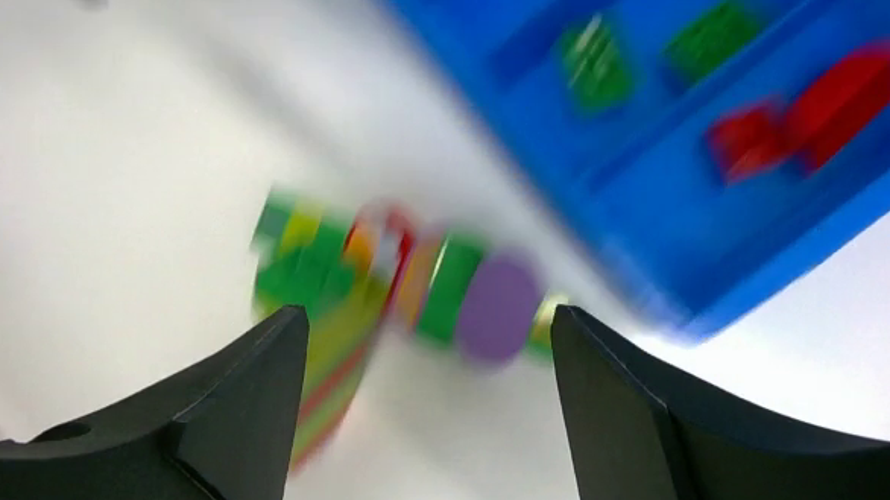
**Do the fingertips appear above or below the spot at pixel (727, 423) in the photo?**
above

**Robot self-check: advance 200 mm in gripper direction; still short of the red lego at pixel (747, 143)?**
no

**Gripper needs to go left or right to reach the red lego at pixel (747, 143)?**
right

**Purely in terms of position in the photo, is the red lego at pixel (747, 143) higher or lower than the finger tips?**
higher

